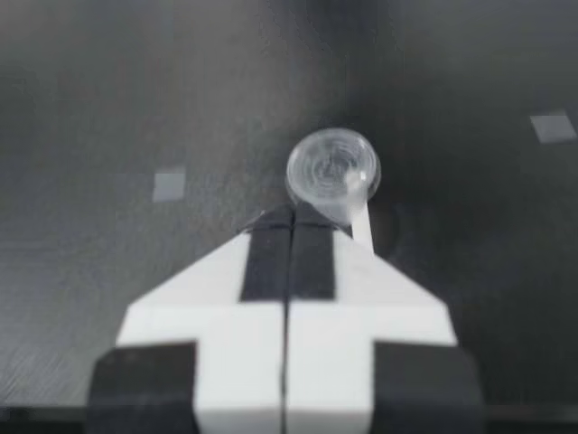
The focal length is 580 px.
**Question:** What's the distance to the strip at (360,226) from the camera position, in cm?
**Answer:** 29.6

**Question:** Depth of the cup at (332,171) from the viewer, in cm?
**Answer:** 28.2

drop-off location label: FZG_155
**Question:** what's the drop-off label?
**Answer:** FZG_155

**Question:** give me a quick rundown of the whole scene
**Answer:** A clear round cup-like object sits on a dark surface just past the tips of a black and white gripper, with a thin white strip beside it. Two small grey patches are on the surface, one to the left and one at the far right. The image is a bit blurry.

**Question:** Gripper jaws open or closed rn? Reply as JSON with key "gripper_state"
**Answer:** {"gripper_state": "closed"}

**Question:** Give me the range from the camera to the spot at (263,79). Report lengths in cm.
**Answer:** 37.1

